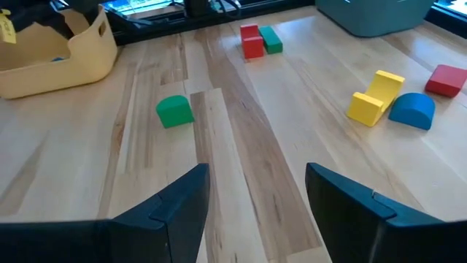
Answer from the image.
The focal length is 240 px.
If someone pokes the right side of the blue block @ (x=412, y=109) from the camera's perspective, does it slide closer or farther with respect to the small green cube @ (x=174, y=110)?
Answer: Closer.
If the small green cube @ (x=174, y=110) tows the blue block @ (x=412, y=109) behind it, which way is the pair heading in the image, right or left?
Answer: Left.
